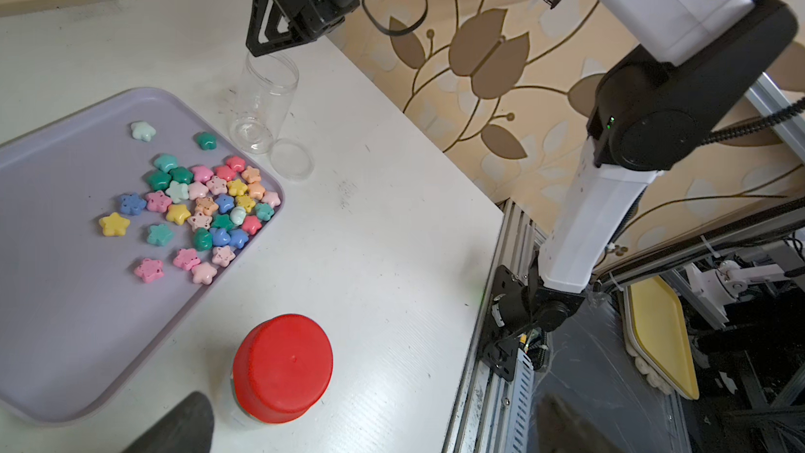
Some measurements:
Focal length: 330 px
Input: What is the depth value of the lilac tray @ <35, 312> (cm)?
Output: 27.0cm
Input: from the fingertips, is the red lid @ <281, 373> under 20cm away
Write 1 for yes and 0 for no.
Output: 1
Input: left shift needed to align gripper with the lilac tray @ <35, 312>? Write 1 for yes and 0 for no.
Output: 1
